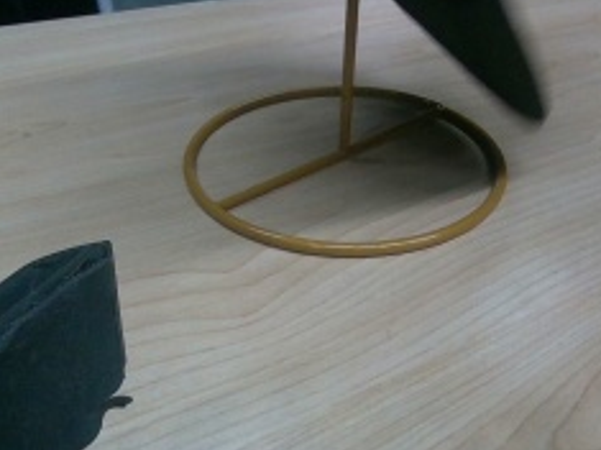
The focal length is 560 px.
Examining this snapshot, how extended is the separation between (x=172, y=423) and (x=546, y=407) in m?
0.112

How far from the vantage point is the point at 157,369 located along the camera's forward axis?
0.589ft

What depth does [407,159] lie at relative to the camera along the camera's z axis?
0.926 ft

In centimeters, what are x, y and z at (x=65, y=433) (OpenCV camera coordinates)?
(-3.1, 2.8, 7.5)

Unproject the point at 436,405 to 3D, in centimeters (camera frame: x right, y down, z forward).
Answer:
(4.1, 5.5, 16.5)

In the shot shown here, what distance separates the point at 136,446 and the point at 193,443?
0.052ft

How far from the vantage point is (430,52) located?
41.0 centimetres

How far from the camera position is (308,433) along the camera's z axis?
15.9 cm

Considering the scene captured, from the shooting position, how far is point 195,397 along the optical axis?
171mm

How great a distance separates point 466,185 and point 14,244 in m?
0.200

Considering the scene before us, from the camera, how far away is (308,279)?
21.2 cm

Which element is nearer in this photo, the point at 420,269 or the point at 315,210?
the point at 420,269

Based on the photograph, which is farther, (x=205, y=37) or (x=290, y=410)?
(x=205, y=37)

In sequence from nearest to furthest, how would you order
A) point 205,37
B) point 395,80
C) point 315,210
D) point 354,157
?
point 315,210 → point 354,157 → point 395,80 → point 205,37

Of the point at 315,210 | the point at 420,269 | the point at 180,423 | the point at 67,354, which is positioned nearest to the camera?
the point at 67,354

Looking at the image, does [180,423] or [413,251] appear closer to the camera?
[180,423]

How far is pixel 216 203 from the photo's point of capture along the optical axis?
0.246 m

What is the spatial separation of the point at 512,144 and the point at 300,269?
15.1 cm

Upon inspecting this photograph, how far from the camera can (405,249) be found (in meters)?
0.222

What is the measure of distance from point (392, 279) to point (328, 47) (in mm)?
258

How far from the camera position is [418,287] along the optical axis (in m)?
0.207

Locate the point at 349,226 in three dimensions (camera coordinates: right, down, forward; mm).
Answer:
(21, 1, 238)

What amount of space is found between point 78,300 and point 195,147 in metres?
0.218
